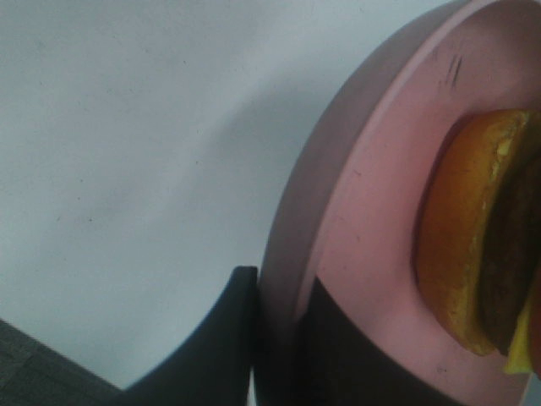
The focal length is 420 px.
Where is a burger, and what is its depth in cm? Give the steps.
Position in the image: (469, 245)
Edge pixels: (476, 115), (476, 353)
Apparent size = 353 - 115 = 238 px
Actual size ≈ 8.5 cm
Distance from the camera = focal length · actual size / apparent size = 420 · 8.5 / 238 = 15.0 cm
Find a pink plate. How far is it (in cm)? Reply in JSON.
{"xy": [372, 194], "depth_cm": 13.7}
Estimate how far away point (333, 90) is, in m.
0.349
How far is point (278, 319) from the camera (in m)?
0.091
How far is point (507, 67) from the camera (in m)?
0.150
